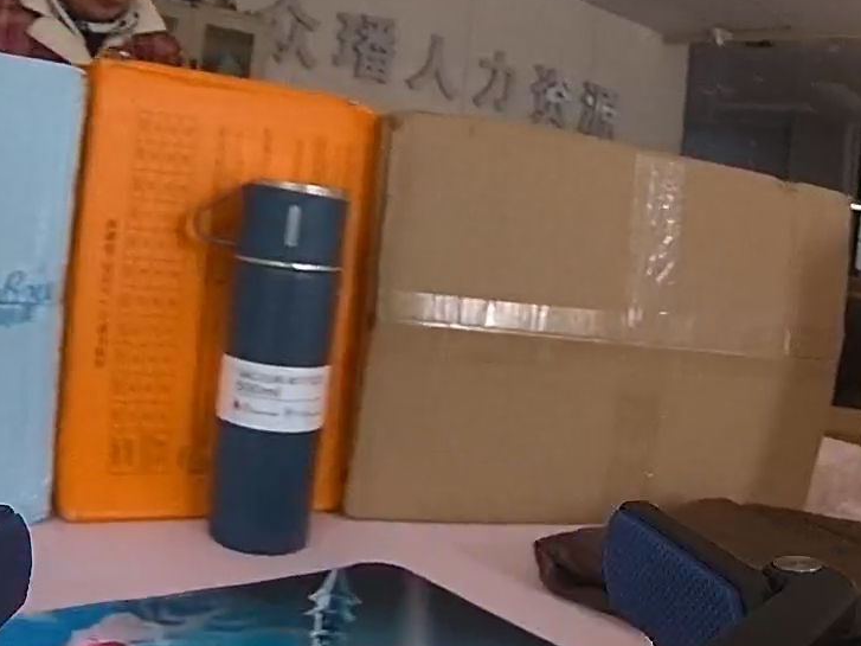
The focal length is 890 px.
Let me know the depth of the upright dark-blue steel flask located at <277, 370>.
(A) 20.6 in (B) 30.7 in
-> (A) 20.6 in
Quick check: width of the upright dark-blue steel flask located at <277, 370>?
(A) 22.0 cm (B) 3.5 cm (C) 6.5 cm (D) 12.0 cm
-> (C) 6.5 cm
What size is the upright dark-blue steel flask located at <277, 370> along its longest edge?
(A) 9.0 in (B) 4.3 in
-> (A) 9.0 in
